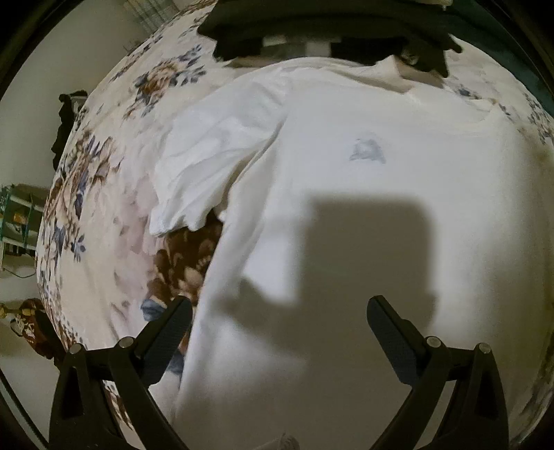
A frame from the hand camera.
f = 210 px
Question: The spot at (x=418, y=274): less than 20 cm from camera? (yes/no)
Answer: yes

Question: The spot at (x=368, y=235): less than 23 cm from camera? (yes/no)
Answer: yes

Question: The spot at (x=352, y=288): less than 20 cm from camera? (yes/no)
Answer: yes

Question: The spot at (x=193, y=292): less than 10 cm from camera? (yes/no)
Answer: no

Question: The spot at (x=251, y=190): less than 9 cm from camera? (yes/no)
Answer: no

